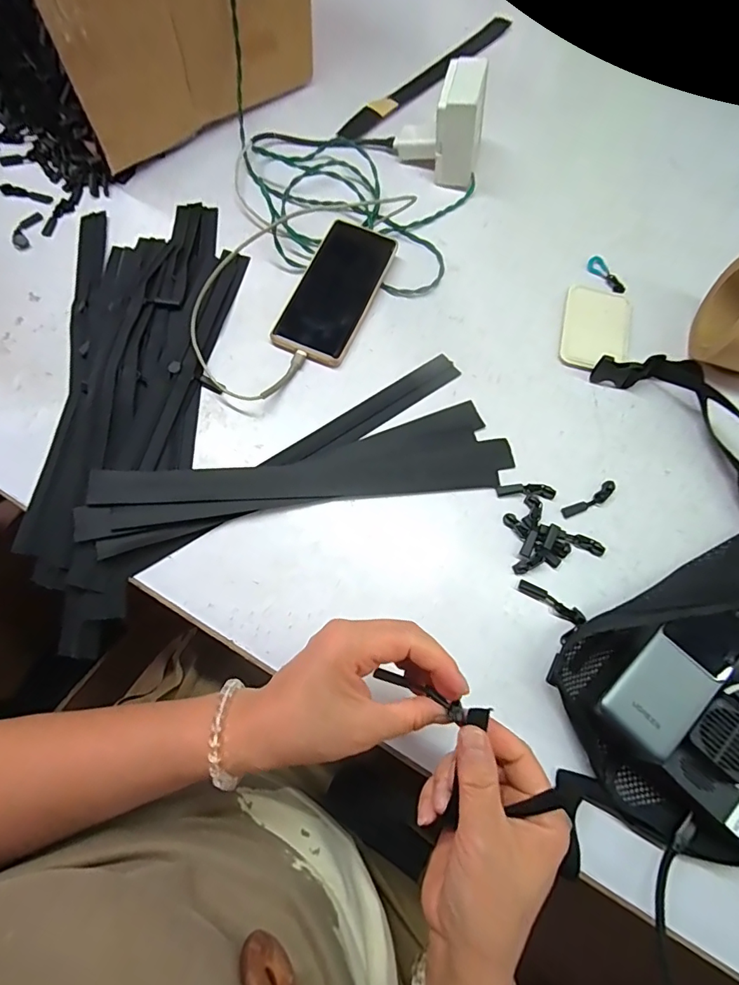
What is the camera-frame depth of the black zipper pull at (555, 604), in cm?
39.2
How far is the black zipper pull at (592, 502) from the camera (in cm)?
42.7
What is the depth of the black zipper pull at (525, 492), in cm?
42.5
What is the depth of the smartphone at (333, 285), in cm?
48.1
